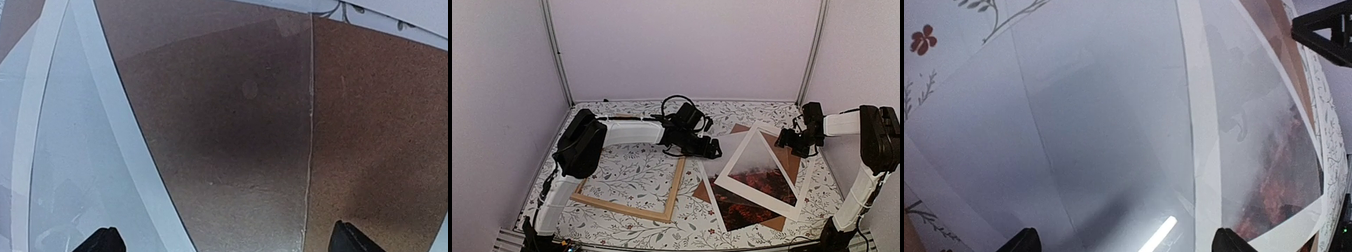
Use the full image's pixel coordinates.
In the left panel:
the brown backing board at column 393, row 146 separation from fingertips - 7.2cm
